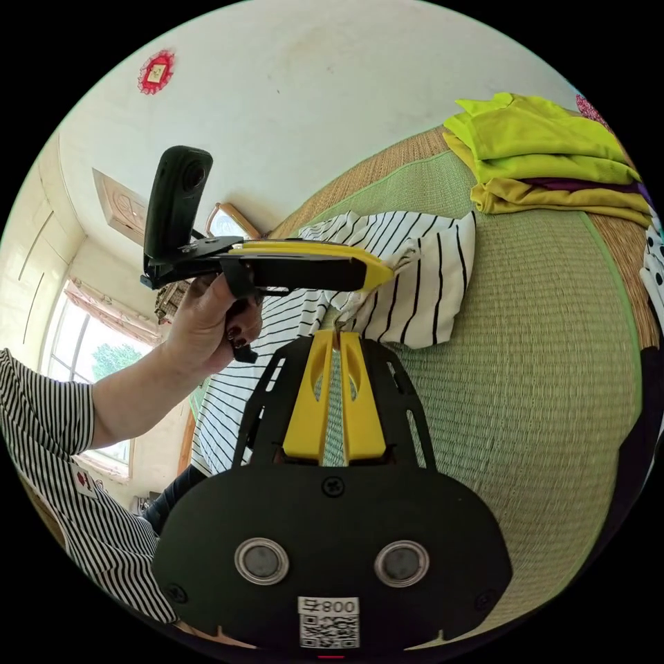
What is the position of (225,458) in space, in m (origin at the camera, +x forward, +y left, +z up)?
(0.312, 0.219, -0.239)

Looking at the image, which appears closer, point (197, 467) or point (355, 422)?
point (355, 422)

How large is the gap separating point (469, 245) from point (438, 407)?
163 millimetres

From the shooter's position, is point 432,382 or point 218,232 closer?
point 432,382

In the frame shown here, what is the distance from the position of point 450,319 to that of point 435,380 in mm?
53

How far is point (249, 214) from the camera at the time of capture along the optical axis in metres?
0.903

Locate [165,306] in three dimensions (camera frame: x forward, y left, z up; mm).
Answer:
(1847, 2085, 399)

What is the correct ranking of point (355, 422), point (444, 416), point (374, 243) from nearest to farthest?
1. point (355, 422)
2. point (444, 416)
3. point (374, 243)

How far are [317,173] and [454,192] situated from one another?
2.200 ft

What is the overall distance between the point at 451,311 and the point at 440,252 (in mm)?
77

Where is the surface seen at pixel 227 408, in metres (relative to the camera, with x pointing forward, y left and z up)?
(0.400, 0.250, -0.162)

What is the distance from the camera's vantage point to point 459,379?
0.443 ft

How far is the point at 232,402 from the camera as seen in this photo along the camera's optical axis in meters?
0.402

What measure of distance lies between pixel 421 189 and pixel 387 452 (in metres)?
0.385

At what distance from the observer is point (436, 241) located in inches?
7.52

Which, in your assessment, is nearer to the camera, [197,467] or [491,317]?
[491,317]

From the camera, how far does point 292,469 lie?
0.159 ft

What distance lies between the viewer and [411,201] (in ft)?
0.864

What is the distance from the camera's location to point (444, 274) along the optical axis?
169 millimetres

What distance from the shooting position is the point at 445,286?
16.4cm

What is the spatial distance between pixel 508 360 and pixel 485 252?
11.6cm

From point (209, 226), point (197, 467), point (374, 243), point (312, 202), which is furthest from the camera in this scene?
point (209, 226)

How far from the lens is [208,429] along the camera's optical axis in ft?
1.429
